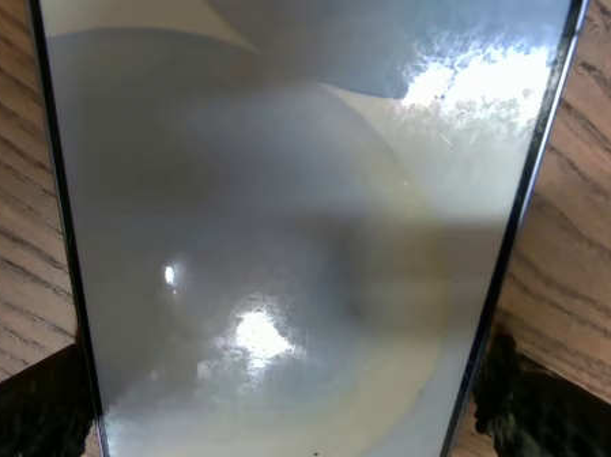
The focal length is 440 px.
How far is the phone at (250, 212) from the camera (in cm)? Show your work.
True span ≈ 8.3 cm
Edge pixels: (63, 212), (524, 212)
Span in the image = 524 - 63 = 461 px
Distance from the camera = focal length × true span / span in the image = 440 × 8.3 / 461 = 7.9 cm
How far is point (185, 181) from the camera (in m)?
0.075
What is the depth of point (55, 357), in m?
0.084
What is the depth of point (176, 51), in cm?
6.7
